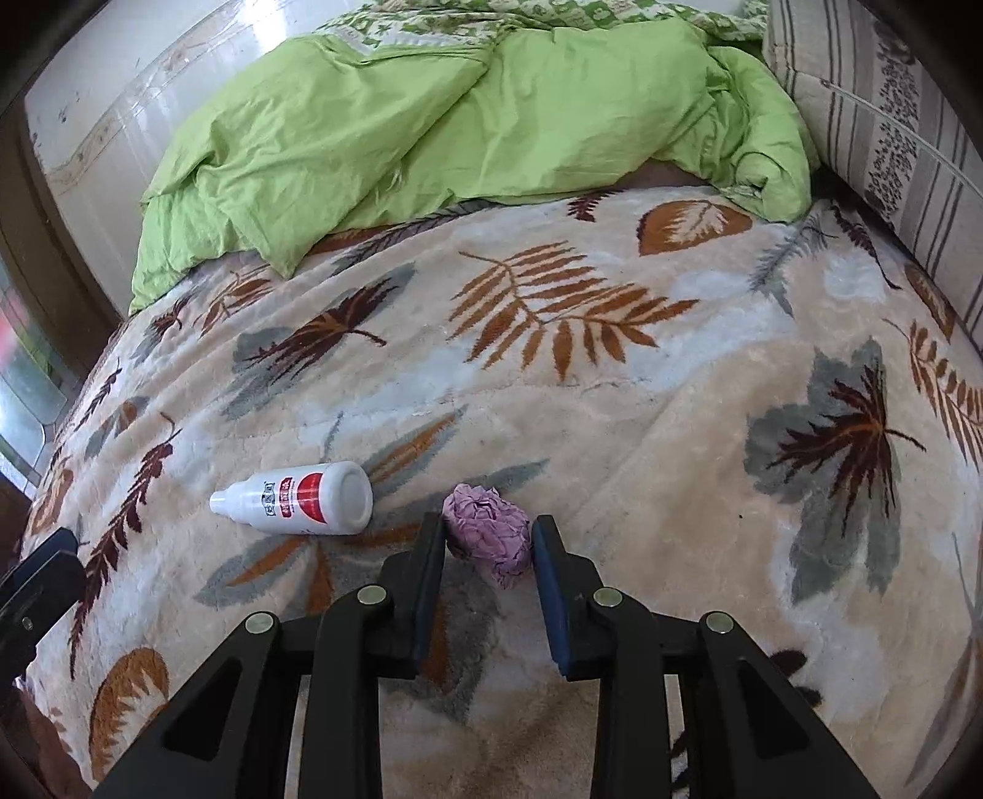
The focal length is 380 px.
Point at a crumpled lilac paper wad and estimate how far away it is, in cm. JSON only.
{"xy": [489, 536], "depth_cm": 11.5}
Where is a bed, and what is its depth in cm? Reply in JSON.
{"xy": [707, 394], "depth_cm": 14.4}
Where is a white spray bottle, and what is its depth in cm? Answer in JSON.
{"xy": [295, 499], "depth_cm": 13.5}
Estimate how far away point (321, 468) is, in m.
0.141
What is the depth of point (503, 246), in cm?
28.2
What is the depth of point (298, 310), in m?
0.277
